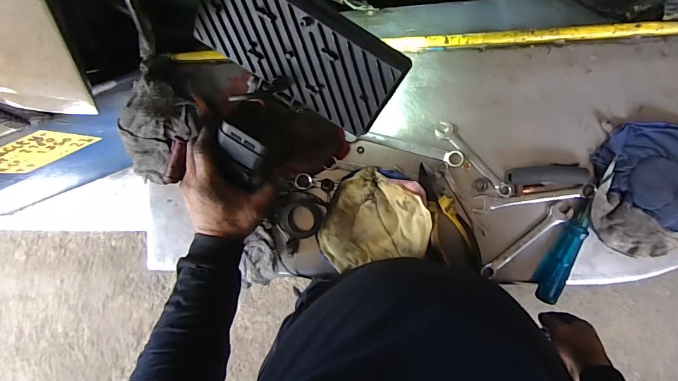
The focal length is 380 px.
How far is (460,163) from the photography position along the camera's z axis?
503 mm

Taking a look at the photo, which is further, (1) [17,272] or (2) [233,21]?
(1) [17,272]

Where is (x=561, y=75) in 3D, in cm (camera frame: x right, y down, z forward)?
(28.6, -14.7, 48.9)

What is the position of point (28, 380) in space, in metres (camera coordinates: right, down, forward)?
(-1.383, 0.847, 1.690)

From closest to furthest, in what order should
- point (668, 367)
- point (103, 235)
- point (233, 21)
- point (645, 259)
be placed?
point (233, 21) < point (645, 259) < point (668, 367) < point (103, 235)

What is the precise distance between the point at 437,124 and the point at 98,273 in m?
1.634

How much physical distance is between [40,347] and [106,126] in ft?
5.127

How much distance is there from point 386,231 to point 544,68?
0.294m

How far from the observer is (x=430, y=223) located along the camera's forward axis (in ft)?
1.652

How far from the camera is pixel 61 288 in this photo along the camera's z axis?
164.6 cm

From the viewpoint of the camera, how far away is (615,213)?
470 mm

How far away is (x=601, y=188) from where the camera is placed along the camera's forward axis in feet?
1.533

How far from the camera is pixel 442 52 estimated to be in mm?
518

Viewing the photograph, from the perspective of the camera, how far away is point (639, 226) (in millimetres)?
468

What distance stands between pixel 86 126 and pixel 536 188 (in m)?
0.748

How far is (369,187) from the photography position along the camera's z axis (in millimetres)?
514

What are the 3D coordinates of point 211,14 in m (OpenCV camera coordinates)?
(-0.129, -0.179, 0.385)

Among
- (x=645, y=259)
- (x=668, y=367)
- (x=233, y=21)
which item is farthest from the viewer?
(x=668, y=367)

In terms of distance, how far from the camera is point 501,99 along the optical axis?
498 mm

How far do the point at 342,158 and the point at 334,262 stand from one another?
5.88 inches

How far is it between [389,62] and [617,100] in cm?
32.2

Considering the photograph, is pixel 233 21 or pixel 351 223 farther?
pixel 351 223

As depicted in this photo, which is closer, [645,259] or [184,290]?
[184,290]
